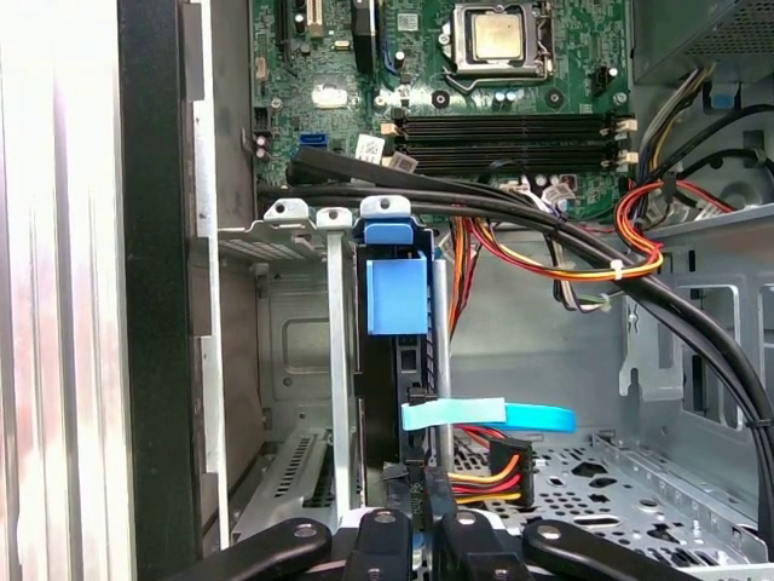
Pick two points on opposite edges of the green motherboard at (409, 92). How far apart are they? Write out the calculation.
Real span ≈ 24.5 cm
Edges: (253, 92), (628, 92)
Apparent span = 628 - 253 = 375 px
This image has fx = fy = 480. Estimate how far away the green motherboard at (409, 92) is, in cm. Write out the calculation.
Depth = focal length * real span / apparent span = 480 * 24.5 / 375 = 31.4 cm
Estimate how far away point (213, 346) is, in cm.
15.5
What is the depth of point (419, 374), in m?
0.172
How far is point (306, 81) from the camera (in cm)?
30.5
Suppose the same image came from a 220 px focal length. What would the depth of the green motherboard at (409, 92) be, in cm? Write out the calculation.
Depth = focal length * real span / apparent span = 220 * 24.5 / 375 = 14.4 cm
